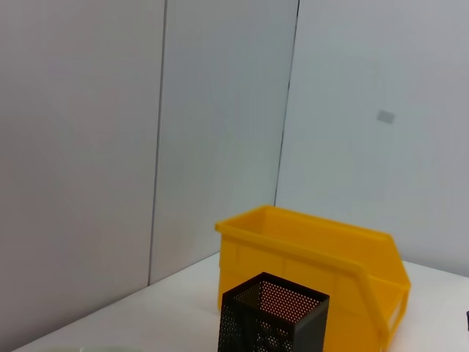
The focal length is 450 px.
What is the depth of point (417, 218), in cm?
85.6
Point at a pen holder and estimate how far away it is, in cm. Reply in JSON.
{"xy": [271, 316], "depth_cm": 36.2}
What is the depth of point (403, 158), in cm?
85.0
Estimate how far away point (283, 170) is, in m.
0.967
